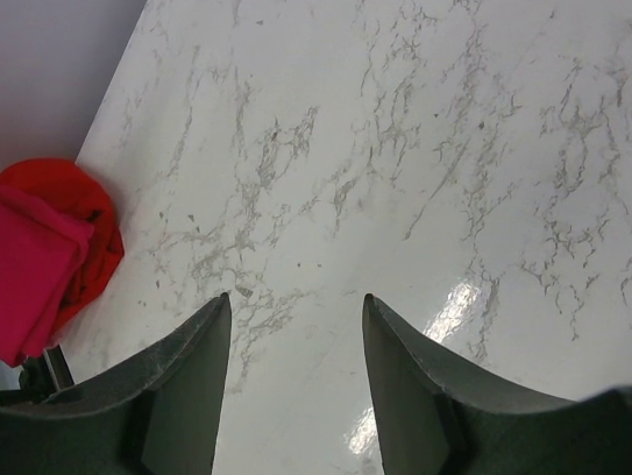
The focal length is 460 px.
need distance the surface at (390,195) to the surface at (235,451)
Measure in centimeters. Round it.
~27 cm

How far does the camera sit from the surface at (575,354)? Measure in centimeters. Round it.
~26 cm

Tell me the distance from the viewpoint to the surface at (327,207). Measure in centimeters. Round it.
~39 cm

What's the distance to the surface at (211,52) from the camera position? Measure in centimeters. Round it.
~55 cm

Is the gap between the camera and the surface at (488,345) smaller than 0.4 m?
yes

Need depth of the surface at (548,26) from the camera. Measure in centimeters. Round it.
~31 cm

